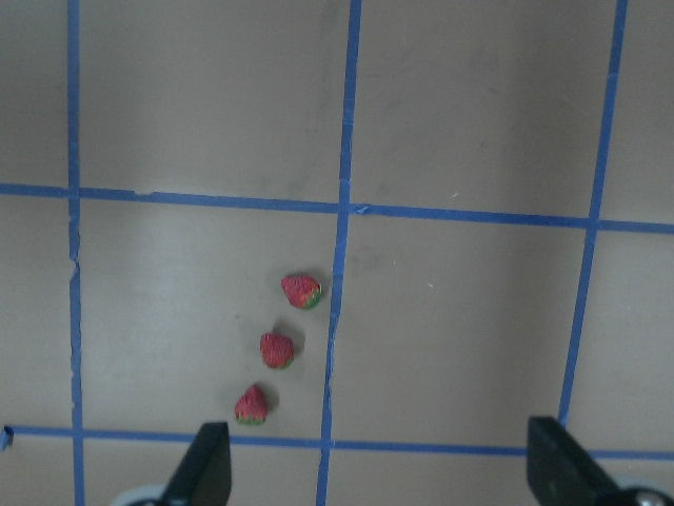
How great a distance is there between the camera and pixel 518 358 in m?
0.483

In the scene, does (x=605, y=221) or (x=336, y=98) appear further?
(x=605, y=221)

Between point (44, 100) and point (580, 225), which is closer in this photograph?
point (44, 100)

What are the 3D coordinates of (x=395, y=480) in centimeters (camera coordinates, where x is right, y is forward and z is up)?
(5.8, 50.1, -23.1)

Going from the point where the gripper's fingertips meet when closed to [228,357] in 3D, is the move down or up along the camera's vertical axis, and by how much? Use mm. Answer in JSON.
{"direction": "down", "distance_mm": 42}

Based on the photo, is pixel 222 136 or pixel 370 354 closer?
pixel 222 136

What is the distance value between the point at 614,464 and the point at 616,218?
0.846 ft

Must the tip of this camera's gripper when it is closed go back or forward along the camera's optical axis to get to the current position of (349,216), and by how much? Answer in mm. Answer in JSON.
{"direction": "forward", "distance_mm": 292}

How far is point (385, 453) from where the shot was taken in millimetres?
496

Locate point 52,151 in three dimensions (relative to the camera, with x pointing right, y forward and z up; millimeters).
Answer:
(-254, 432, 92)

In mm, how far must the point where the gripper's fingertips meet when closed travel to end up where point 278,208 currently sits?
313

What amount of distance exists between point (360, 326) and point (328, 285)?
52 mm

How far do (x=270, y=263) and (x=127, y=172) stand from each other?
15.0cm

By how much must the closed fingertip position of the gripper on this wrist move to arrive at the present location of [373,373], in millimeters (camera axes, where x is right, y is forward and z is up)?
(22, 320, -59)

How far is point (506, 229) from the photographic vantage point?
46.0cm

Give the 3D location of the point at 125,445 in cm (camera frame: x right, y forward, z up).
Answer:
(-21.1, 48.3, -18.9)

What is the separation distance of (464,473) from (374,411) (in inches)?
4.65

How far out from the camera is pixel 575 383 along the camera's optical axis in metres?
0.490

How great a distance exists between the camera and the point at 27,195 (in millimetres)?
438

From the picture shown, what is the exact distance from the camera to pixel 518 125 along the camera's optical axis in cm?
44.4

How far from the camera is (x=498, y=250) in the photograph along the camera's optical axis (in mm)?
463

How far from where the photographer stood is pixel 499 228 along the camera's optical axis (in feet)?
1.507

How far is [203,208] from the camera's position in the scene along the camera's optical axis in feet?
1.464

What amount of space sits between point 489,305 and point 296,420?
0.221 meters

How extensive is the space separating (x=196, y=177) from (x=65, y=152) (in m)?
0.116
